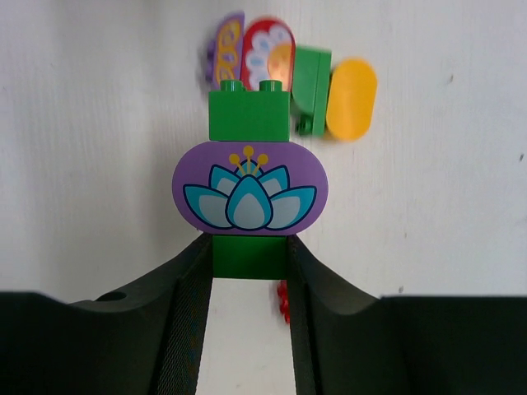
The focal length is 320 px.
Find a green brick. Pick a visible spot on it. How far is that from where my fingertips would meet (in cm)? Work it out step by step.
Where the fingertips would meet: at (249, 238), depth ≈ 14.9 cm
Green brick: at (242, 257), depth ≈ 13.6 cm
Forward = object depth − fingertip depth = 13.6 − 14.9 = -1.3 cm
Right of the fingertips ≈ -0.3 cm
Down from the fingertips ≈ 0.6 cm
Total distance = √(forward² + right² + down²) = √((-1.3)² + (-0.3)² + 0.6²) = 1.5 cm
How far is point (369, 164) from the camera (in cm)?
29.3
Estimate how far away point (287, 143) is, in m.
0.126
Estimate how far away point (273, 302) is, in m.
0.291
